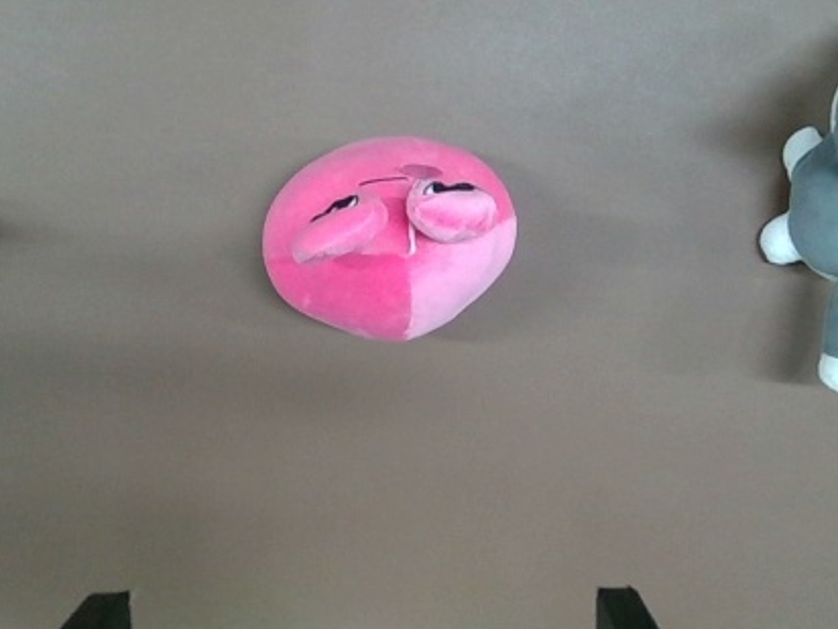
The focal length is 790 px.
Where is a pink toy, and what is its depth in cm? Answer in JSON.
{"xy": [395, 239], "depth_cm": 51.9}
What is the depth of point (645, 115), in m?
0.64
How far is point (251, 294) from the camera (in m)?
0.68
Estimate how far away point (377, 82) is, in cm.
64.2
